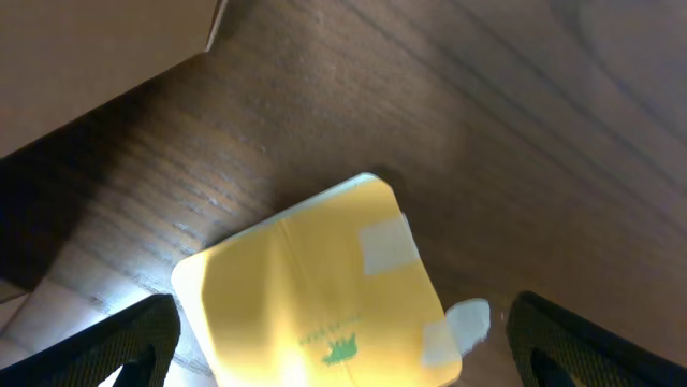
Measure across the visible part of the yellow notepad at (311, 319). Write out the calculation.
Physical size ≈ 8.1 cm
Endpoints: (209, 365), (424, 269)
Size in the image = √((424 - 209)² + (365 - 269)²) = 235 px
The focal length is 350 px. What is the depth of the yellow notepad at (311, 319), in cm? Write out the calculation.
Distance = focal length · physical size / size in the image = 350 · 8.1 / 235 = 12.1 cm
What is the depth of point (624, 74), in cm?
16.1
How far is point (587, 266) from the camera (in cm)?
15.7
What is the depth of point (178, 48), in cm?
10.6
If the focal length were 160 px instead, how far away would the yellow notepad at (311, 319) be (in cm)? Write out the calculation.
Distance = focal length · physical size / size in the image = 160 · 8.1 / 235 = 5.5 cm
